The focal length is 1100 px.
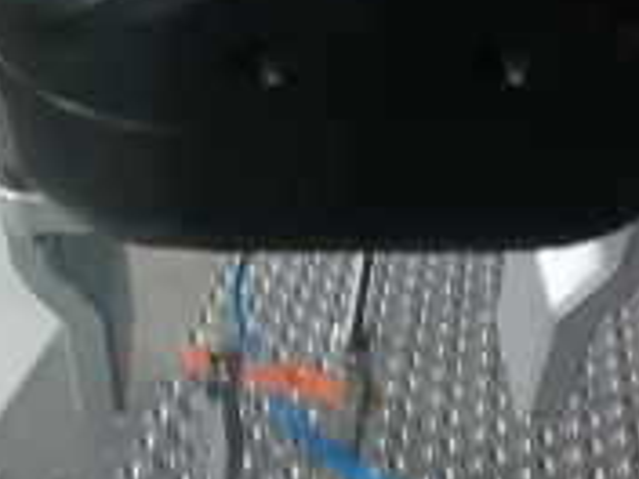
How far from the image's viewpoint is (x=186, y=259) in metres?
0.57

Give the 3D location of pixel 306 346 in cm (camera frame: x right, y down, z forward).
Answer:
(-0.6, 5.0, 51.7)

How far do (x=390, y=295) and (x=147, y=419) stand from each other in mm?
164

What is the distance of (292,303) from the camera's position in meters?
0.55

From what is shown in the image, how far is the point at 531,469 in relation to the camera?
1.499ft

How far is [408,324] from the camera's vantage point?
1.787ft

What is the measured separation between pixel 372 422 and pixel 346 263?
0.452 ft

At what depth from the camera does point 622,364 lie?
0.54 meters

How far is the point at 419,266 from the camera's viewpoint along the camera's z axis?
599mm

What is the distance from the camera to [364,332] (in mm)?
527

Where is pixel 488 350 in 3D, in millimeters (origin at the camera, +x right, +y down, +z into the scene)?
(81, 53, 534)

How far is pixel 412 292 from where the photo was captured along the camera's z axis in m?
0.57

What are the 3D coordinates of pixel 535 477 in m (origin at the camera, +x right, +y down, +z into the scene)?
(0.088, 0.097, 0.453)

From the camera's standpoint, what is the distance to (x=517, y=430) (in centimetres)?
47.9
